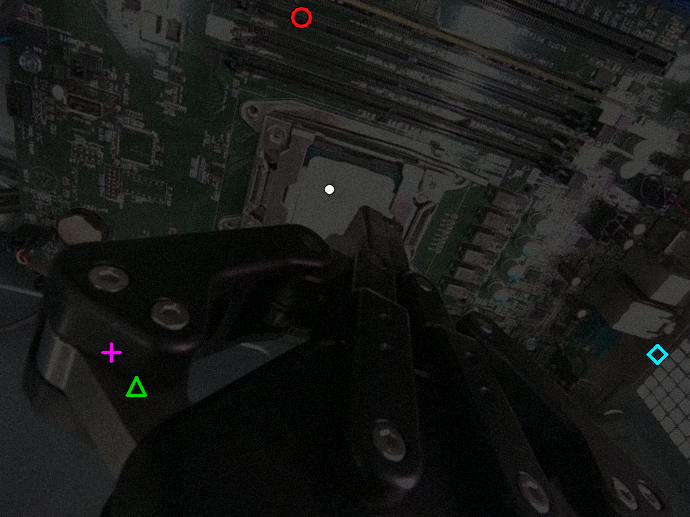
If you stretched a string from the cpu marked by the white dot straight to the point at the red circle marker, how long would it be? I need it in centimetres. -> 6.7 centimeters
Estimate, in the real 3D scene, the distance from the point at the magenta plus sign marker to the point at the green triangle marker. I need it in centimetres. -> 0.7 centimeters
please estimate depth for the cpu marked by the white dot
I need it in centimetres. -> 18.8 centimeters
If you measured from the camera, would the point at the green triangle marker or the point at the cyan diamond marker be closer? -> The point at the green triangle marker
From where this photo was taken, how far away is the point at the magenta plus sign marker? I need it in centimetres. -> 6.9 centimeters
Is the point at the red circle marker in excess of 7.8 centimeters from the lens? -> Yes
